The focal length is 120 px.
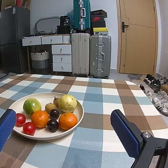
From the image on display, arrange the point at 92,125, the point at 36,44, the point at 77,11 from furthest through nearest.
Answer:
the point at 36,44 → the point at 77,11 → the point at 92,125

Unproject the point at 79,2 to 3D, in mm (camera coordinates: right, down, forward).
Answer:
(-11, -1362, 1569)

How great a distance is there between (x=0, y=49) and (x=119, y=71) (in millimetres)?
2788

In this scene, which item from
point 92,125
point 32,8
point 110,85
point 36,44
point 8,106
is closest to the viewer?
point 92,125

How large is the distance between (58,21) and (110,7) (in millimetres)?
1139

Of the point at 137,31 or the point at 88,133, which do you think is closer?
the point at 88,133

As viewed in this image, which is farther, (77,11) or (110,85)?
(77,11)

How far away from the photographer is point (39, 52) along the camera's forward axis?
6.665ft

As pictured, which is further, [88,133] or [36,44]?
[36,44]

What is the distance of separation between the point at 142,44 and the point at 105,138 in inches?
96.36

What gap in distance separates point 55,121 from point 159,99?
132.5 centimetres

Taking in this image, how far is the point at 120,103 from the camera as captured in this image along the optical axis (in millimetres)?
370

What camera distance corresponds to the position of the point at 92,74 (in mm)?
1947

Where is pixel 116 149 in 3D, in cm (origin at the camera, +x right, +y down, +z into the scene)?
(7.0, 13.1, 19.7)

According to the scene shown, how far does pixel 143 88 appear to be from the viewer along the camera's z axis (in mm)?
1403

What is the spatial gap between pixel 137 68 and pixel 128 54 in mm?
376

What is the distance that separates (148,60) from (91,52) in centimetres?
138.7

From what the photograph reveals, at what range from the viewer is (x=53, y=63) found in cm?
198.2

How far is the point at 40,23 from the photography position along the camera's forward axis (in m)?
2.122

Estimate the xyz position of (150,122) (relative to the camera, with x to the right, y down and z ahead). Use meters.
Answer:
(0.191, 0.107, 0.271)

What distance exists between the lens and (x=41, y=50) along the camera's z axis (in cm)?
209.7

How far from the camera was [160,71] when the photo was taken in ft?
7.008

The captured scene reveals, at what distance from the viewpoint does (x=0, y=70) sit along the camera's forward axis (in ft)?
7.454
